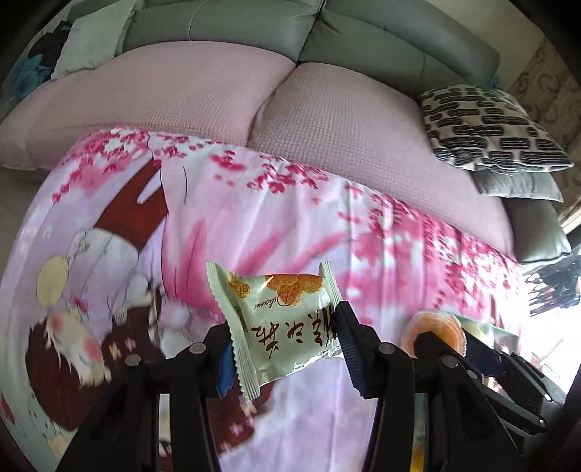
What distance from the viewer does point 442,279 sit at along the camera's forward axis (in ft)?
0.865

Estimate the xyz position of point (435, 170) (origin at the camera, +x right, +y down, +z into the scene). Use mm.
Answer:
(291, -158, 357)

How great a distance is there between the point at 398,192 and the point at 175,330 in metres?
0.358

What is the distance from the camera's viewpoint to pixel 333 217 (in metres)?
0.259

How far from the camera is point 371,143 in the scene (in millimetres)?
340

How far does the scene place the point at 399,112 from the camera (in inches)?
16.67

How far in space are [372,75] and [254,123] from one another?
52.4cm

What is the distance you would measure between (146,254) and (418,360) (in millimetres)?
223

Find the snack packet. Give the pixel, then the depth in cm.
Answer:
[279, 323], 10.2 cm

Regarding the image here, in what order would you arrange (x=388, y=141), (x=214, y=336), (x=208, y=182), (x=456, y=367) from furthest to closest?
(x=388, y=141), (x=208, y=182), (x=214, y=336), (x=456, y=367)

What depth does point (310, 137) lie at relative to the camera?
0.327m

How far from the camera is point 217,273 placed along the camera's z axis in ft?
0.324

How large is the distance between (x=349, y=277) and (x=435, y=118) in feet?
1.591

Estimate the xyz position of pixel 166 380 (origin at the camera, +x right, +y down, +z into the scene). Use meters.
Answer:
(-0.045, 0.048, 0.063)

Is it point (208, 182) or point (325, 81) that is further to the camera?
point (325, 81)

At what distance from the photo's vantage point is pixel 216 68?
0.382 m

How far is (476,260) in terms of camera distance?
0.304 metres

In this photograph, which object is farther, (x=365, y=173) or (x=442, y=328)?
(x=365, y=173)
